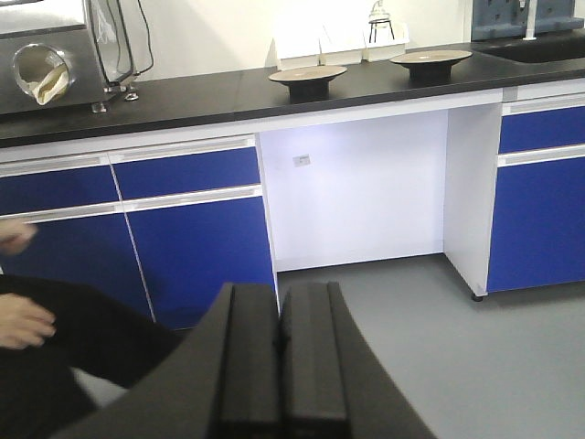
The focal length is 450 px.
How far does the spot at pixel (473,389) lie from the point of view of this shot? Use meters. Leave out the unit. 1.22
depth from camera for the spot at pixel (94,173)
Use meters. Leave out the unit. 1.23
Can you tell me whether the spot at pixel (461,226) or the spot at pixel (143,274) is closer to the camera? spot at pixel (143,274)
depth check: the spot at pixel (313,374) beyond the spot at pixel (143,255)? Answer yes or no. no
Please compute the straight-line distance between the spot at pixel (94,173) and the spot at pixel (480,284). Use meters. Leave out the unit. 1.24
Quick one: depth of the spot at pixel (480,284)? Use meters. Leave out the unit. 1.49
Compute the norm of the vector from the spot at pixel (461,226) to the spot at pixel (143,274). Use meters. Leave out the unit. 1.07
